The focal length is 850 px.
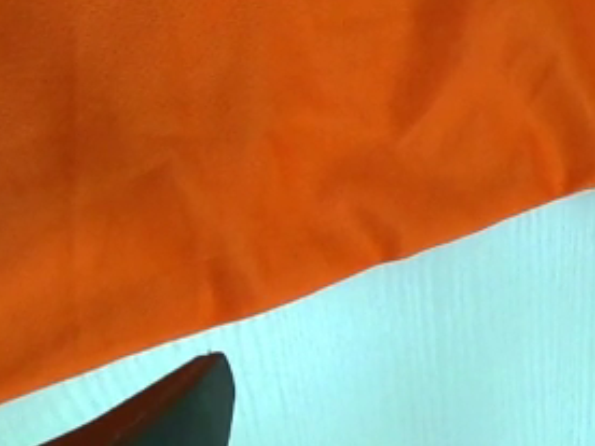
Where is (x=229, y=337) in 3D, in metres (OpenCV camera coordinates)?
(-0.020, 0.036, 0.266)

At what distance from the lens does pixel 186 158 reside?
0.225m

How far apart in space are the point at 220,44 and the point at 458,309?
0.476 ft

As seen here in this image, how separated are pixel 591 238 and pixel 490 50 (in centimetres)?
11.6

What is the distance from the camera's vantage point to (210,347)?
0.866ft

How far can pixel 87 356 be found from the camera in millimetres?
234

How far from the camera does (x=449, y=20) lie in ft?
0.801

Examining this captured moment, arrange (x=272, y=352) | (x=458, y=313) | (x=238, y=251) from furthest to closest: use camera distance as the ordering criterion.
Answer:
(x=458, y=313) > (x=272, y=352) > (x=238, y=251)

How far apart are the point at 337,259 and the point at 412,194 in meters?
0.032

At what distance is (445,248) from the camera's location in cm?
29.4

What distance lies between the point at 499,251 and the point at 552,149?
0.151 feet

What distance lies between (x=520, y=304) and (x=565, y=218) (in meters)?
0.039

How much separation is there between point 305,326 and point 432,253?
5.2 cm

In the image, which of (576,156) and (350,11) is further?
(576,156)

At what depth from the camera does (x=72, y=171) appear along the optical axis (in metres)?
0.213

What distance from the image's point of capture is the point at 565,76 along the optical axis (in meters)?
0.273

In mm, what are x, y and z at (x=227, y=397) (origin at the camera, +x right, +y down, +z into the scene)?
(-12, 32, 156)

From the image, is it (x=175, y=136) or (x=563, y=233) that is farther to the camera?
(x=563, y=233)

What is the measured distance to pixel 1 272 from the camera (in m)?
0.214

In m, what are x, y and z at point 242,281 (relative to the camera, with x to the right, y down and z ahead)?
(-0.015, 0.017, 0.247)

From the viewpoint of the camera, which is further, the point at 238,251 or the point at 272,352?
the point at 272,352

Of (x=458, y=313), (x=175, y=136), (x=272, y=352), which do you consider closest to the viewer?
(x=175, y=136)

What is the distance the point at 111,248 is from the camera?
0.226 meters
